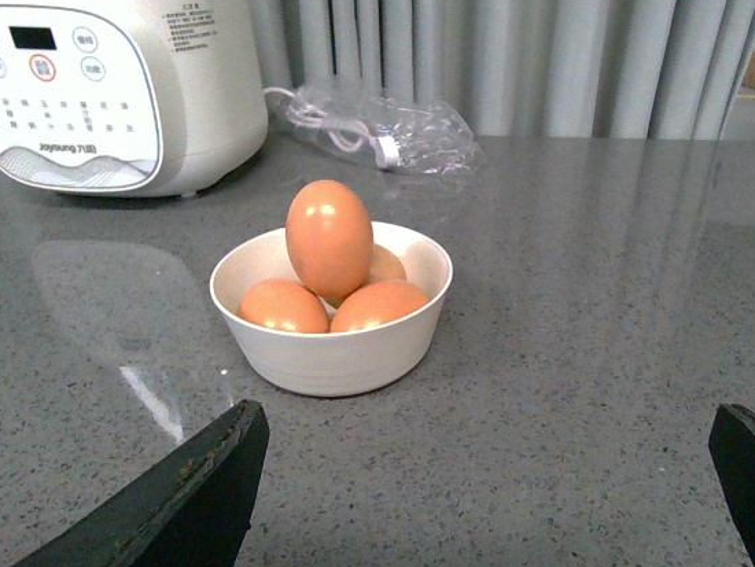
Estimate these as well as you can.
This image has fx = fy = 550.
Input: left/right distance from the fingertips to the bowl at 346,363
Use millimeters.
Output: 47 to the left
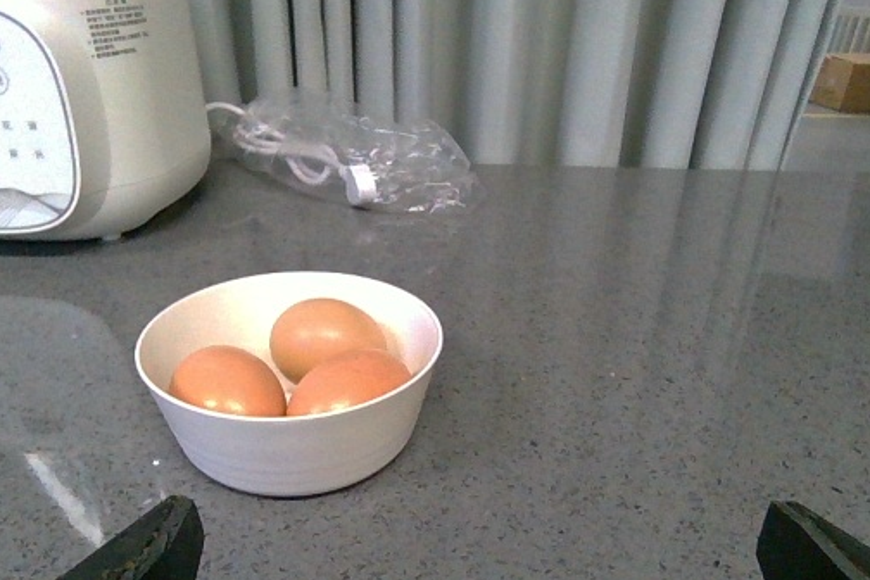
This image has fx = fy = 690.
Input: left/right distance from the fingertips to the smooth egg at 221,377
Use millimeters.
Output: 79 to the left
